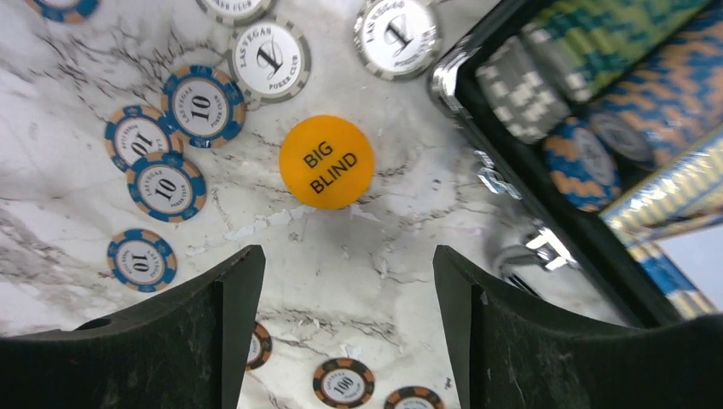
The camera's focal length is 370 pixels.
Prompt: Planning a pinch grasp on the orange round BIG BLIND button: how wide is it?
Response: Roughly 48 millimeters

